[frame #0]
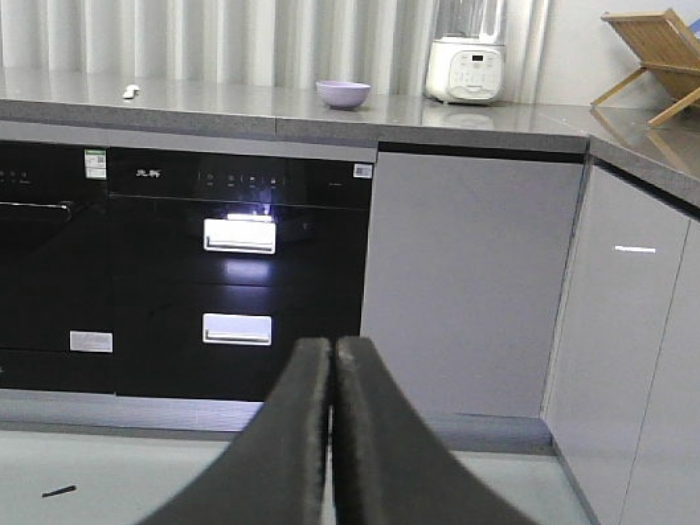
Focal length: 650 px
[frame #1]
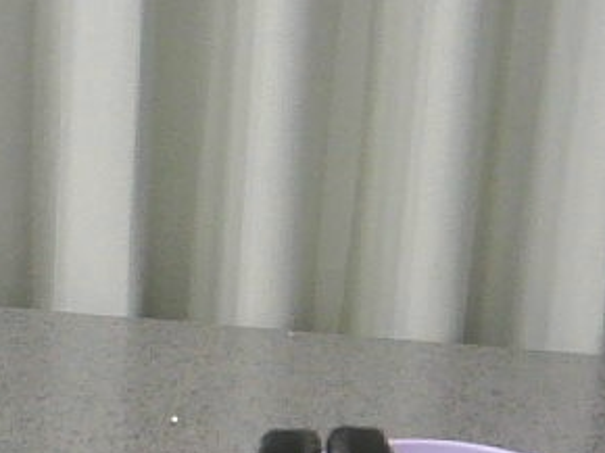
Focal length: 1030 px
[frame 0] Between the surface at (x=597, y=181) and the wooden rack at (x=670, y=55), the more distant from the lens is the wooden rack at (x=670, y=55).
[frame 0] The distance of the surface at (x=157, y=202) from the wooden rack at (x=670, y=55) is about 1.32 m.
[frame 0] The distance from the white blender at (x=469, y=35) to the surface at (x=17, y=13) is 1.34 m.
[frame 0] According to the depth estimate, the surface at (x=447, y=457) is 0.08 m from the camera.
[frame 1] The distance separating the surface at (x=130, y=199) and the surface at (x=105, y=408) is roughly 0.22 m.
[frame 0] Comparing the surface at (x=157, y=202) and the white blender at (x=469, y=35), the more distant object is the white blender at (x=469, y=35).
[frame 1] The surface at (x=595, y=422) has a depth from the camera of 0.64 m.
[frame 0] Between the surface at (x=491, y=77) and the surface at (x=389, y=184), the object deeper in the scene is the surface at (x=491, y=77).
